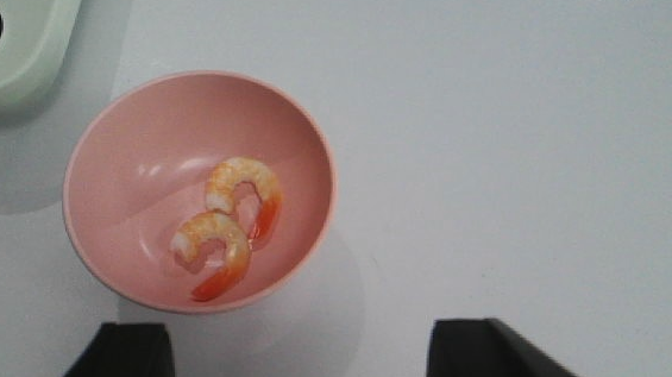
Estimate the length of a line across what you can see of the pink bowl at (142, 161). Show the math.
Physical size: about 13.3 cm
Edge pixels: (63, 192), (334, 192)
Size in pixels = 334 - 63 = 271 px
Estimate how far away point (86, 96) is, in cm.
38.2
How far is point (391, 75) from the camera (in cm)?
39.5
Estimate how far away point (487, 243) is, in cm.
34.4
